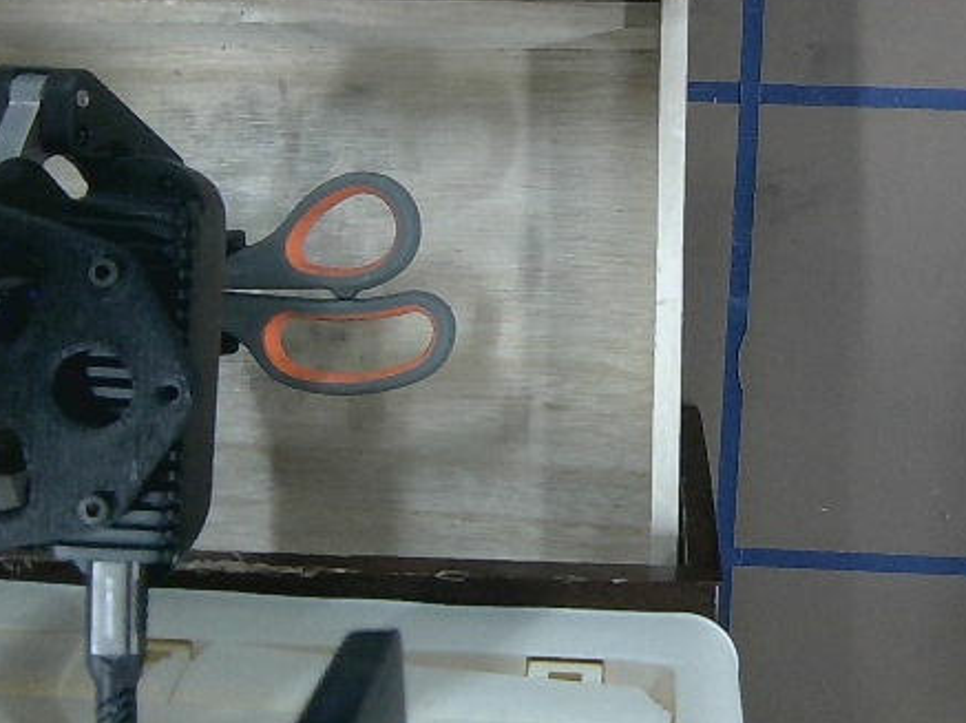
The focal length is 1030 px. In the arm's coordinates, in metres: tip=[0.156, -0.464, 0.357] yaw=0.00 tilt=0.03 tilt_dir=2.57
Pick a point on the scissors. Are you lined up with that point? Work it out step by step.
Scissors: at (281, 262)
Where the gripper would land: (688, 393)
Error right in the image ~ -0.147 m
Error up in the image ~ 0.046 m
Image right, in the arm's axes = (cos(yaw), sin(yaw)) = (cos(0.00), sin(0.00)) = (1.000, 0.000)
Image up, in the arm's axes = (-sin(yaw), cos(yaw)) = (0.000, 1.000)
Move = error right * image right + error up * image up = -0.147 * (1.000, 0.000) + 0.046 * (0.000, 1.000) = (-0.147, 0.046) m
New position = tip + move = (0.156, -0.464) + (-0.147, 0.046) = (0.009, -0.418) m
Length of the move = sqrt((-0.147)**2 + 0.046**2) = 0.154 m
Lined up (within 0.02 m)? 0.154 >= 0.02, so no
